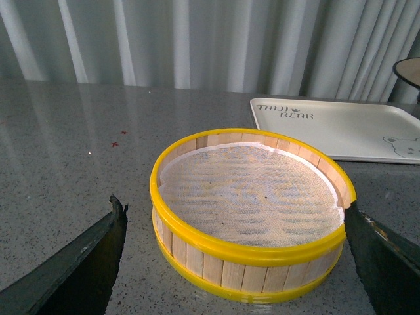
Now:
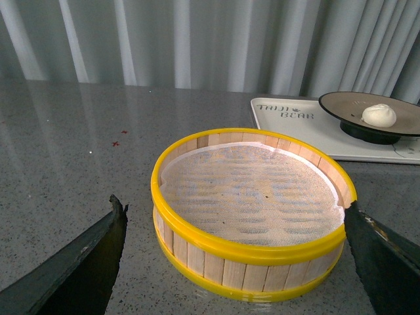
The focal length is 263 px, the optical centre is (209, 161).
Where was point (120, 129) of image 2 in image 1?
[119, 130]
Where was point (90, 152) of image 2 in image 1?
[89, 153]
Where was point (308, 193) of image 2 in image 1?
[308, 193]
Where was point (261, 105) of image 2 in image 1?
[261, 106]
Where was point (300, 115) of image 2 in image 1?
[299, 115]
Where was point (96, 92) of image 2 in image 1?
[95, 93]
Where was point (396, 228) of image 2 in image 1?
[395, 228]
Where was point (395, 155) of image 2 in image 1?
[395, 155]
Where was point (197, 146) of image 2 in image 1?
[196, 147]
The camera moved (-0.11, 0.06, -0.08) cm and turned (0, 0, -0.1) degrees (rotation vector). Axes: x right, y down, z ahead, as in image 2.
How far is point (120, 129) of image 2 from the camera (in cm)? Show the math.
In image 1: (119, 130)
Lens distortion: small
Corrected for the turn = (119, 130) rotated by (0, 0, 0.1) degrees = (119, 130)
Shift in x = 119 - 120 = -1 px, too small to triangulate
Estimated depth: about 51.2 cm
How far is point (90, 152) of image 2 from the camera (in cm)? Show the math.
In image 1: (89, 153)
Lens distortion: small
Corrected for the turn = (89, 153) rotated by (0, 0, 0.1) degrees = (89, 153)
Shift in x = 89 - 90 = -1 px, too small to triangulate
Estimated depth: about 43.4 cm
